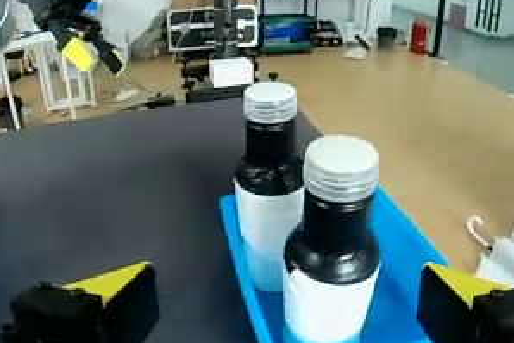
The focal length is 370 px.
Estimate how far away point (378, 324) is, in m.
0.308
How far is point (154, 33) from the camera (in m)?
3.715
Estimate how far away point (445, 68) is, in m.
3.818
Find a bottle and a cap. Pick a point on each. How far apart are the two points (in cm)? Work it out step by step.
Bottle: at (333, 257), depth ≈ 20.3 cm
Cap: at (342, 162), depth ≈ 18.6 cm
Offset in the image plane ≈ 5.6 cm
Depth offset = 20.3 − 18.6 = 1.7 cm
Distance = √(offset in the image plane² + depth offset²) = √(5.6² + 1.7²) = 5.9 cm
